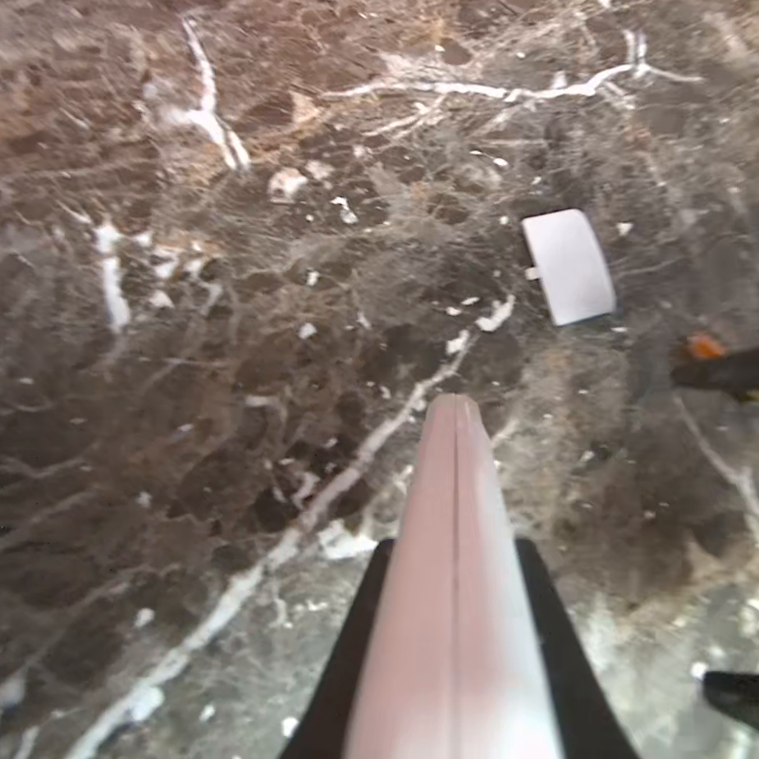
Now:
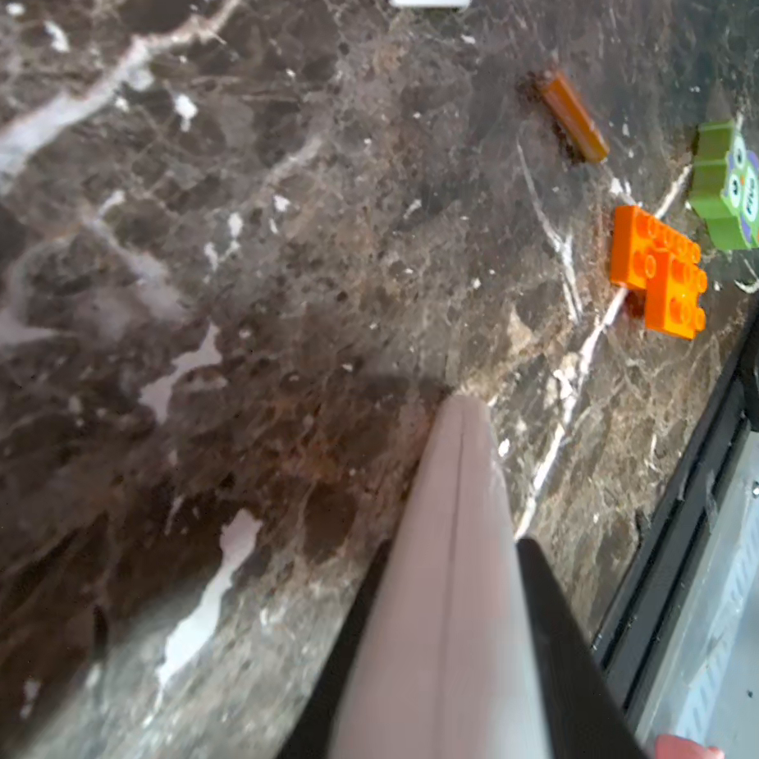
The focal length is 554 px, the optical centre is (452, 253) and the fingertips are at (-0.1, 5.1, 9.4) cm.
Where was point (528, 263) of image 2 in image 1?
[701, 495]
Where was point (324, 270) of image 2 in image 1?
[524, 506]
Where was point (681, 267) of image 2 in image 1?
out of view
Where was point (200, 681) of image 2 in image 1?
out of view
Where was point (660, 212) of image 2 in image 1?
out of view
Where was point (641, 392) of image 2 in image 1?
out of view
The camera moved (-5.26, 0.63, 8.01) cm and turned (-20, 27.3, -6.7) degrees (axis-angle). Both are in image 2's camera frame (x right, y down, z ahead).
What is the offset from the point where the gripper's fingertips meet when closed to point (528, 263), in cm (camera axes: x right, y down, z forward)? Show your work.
In image 1: (701, 495)
Lens distortion: small
Corrected for the turn = (701, 495) rotated by (20, -27.3, 6.7) degrees = (398, 284)
Disparity in x = 398 - 528 = -130 px
Pixels from centre = 398 - 452 = -54 px
Depth = (focal length · move right - pixels from centre · move ahead) / disparity = (554 · (-5.26) - (-54) · 8.01) / (-130) = (-2914.04 - (-432.54)) / (-130) = -2481.5 / (-130) = 19.1 cm
Right of the camera = (x - centre x) · depth / focal length = (528 - 452) · 19.1 / 554 = 2.6 cm
Down from the camera = (y - centre y) · depth / focal length = (263 - 253) · 19.1 / 554 = 0.3 cm
From the fingertips = (right, down, depth) - fingertips = (2.6, 0.3, 19.1) - (-0.1, 5.1, 9.4) = (2.7, -4.8, 9.7) cm
Is that point where the fingertips would close? no
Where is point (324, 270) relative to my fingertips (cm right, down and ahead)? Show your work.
In image 1: (524, 506)
Lens distortion: small
Corrected for the turn = (524, 506) rotated by (20, -27.3, 6.7) degrees = (236, 293)
Disparity in x = 236 - 324 = -88 px
Pixels from centre = 236 - 452 = -216 px
Depth = (focal length · move right - pixels from centre · move ahead) / disparity = (554 · (-5.26) - (-216) · 8.01) / (-88) = (-2914.04 - (-1730.16)) / (-88) = -1183.88 / (-88) = 13.5 cm
Right of the camera = (x - centre x) · depth / focal length = (324 - 452) · 13.5 / 554 = -3.1 cm
Down from the camera = (y - centre y) · depth / focal length = (270 - 253) · 13.5 / 554 = 0.4 cm
From the fingertips = (right, down, depth) - fingertips = (-3.1, 0.4, 13.5) - (-0.1, 5.1, 9.4) = (-3.0, -4.7, 4.1) cm
Is that point where the fingertips would close? no
